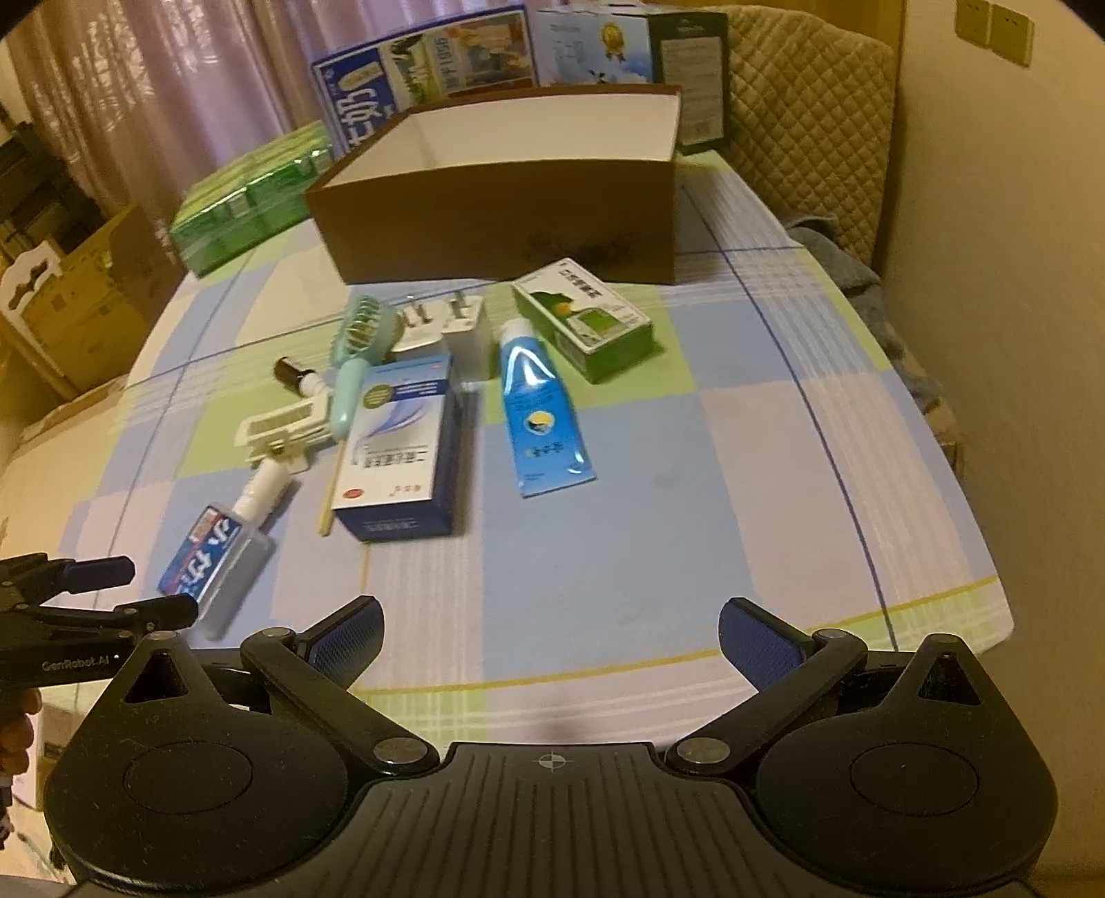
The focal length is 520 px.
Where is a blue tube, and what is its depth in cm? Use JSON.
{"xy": [550, 456], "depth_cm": 32.5}
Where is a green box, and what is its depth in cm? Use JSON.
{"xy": [596, 329], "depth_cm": 34.7}
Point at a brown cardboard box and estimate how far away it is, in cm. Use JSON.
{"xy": [512, 182], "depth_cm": 35.8}
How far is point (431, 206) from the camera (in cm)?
39.0
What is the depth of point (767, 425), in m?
0.32
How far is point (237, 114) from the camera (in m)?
1.11
